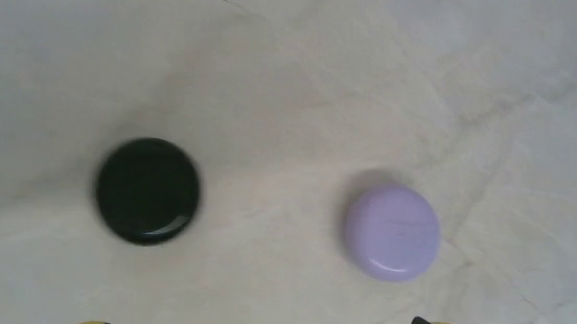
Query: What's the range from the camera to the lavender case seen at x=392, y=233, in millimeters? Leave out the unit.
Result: 208
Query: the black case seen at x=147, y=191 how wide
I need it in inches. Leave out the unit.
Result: 1.9
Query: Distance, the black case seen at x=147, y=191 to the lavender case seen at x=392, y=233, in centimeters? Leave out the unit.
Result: 12.2
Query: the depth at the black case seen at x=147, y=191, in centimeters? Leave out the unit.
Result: 18.2
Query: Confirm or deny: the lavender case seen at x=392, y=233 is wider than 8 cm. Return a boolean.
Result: false
